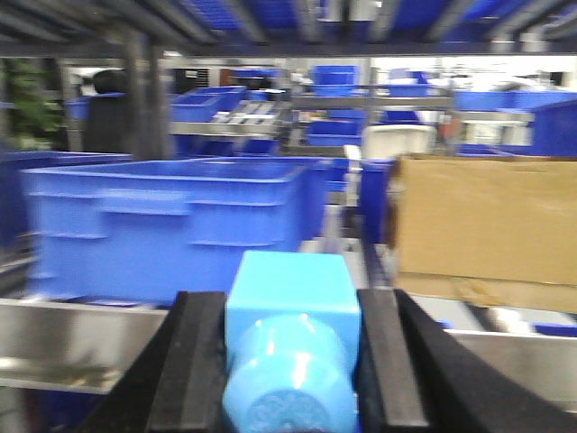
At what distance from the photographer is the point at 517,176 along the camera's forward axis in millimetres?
529

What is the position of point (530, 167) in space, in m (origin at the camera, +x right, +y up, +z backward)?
(0.294, 0.043, -0.548)

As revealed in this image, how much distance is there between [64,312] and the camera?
0.492m

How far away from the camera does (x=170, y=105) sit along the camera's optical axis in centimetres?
103.1

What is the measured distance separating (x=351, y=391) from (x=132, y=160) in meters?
0.967

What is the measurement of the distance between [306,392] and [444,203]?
19.89 inches

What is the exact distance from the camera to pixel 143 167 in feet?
2.909

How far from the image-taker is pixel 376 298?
107 mm

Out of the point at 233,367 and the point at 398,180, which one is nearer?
the point at 233,367

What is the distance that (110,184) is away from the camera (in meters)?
0.530

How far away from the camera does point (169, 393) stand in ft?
0.249

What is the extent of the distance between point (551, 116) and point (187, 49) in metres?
0.816

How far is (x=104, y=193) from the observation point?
1.758ft

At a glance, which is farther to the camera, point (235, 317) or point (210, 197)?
point (210, 197)

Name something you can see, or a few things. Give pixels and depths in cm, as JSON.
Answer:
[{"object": "blue block", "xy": [293, 284], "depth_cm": 10.8}]

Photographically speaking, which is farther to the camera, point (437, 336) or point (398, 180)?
point (398, 180)

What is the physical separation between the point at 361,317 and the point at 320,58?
38.47 inches

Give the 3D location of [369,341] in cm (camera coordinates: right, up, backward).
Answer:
(1.7, -2.8, -9.2)
